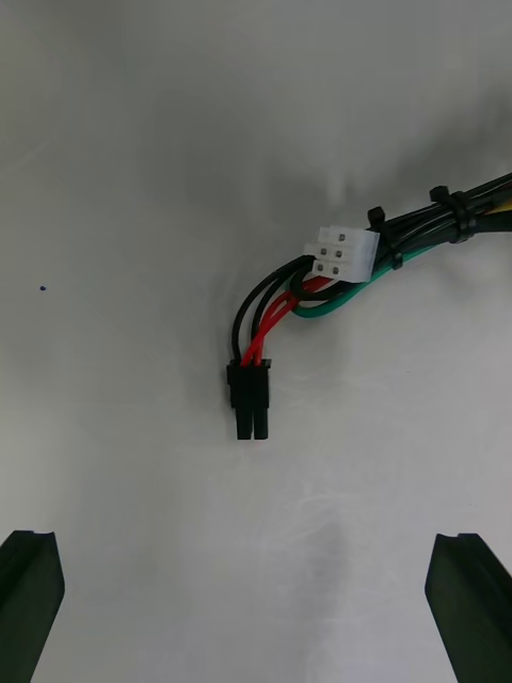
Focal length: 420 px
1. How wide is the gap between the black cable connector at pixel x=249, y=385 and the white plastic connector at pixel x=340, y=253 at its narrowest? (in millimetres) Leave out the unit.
34
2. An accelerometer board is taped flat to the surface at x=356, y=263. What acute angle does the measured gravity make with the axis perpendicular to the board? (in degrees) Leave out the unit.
41
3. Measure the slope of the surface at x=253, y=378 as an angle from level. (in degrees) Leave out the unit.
9
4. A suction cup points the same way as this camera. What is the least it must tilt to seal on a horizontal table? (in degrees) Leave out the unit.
13
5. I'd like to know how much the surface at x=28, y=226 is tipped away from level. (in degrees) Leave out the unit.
0
